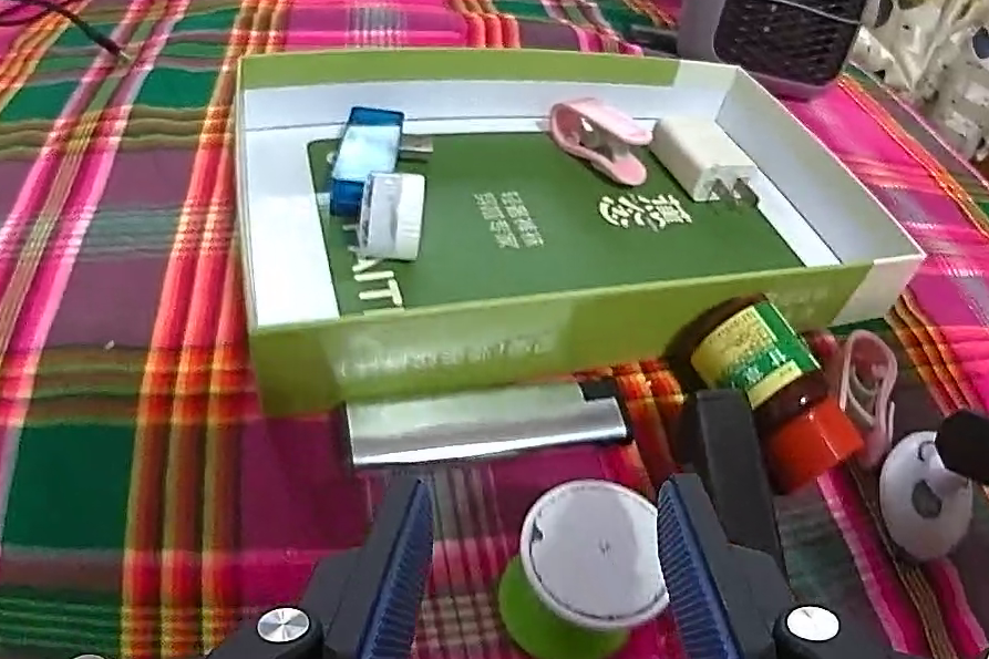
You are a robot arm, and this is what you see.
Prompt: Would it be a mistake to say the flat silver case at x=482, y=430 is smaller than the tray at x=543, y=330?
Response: no

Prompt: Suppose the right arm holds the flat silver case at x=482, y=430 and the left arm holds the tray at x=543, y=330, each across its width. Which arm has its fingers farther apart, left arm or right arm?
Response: left arm

